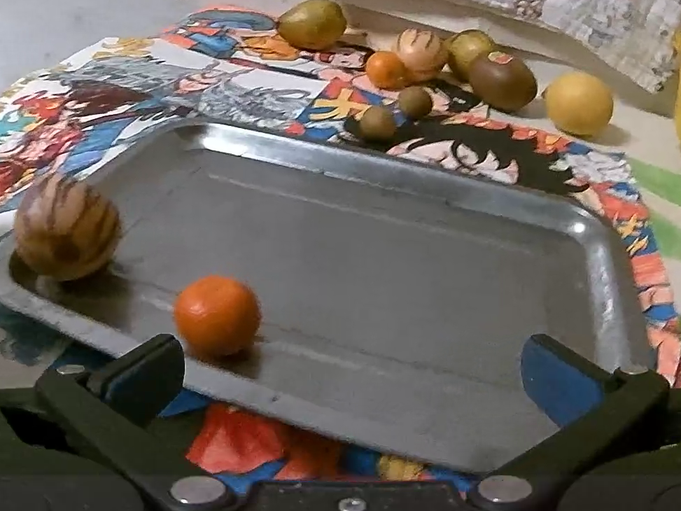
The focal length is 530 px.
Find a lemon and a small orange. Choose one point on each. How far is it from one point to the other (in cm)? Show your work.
Lemon: pixel (579, 103), depth ≈ 40.8 cm
Small orange: pixel (218, 316), depth ≈ 19.0 cm
Offset across the image ≈ 27.6 cm
Depth offset = 40.8 - 19.0 = 21.8 cm
Total distance = √(offset across the image² + depth offset²) = √(27.6² + 21.8²) = 35.2 cm
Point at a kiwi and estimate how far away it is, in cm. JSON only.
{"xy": [502, 79], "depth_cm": 43.4}
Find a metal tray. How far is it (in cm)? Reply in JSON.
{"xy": [613, 249], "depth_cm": 26.9}
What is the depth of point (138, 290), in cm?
23.1
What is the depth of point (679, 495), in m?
0.048
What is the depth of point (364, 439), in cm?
16.2
